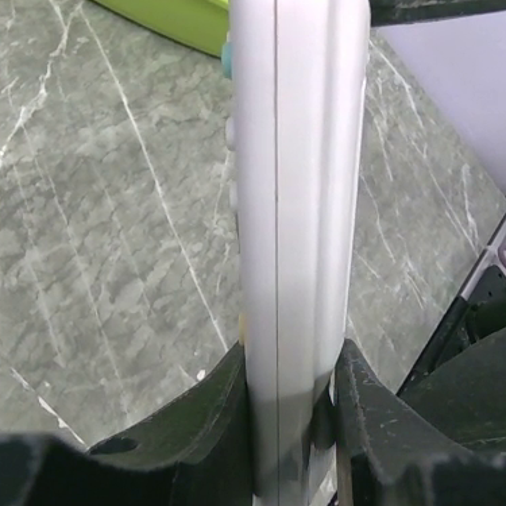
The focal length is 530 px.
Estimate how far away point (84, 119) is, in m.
0.384
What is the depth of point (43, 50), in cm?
38.4
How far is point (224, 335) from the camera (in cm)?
38.8
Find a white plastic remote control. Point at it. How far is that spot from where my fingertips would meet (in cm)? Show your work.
Where the fingertips would meet: at (302, 349), depth ≈ 14.9 cm
White plastic remote control: at (300, 14), depth ≈ 6.8 cm
Ahead = object depth − fingertip depth = 6.8 − 14.9 = -8.1 cm
Right of the fingertips ≈ 0.3 cm
Down from the fingertips ≈ -5.3 cm
Straight-line distance = √(ahead² + right² + down²) = √((-8.1)² + 0.3² + (-5.3)²) = 9.7 cm
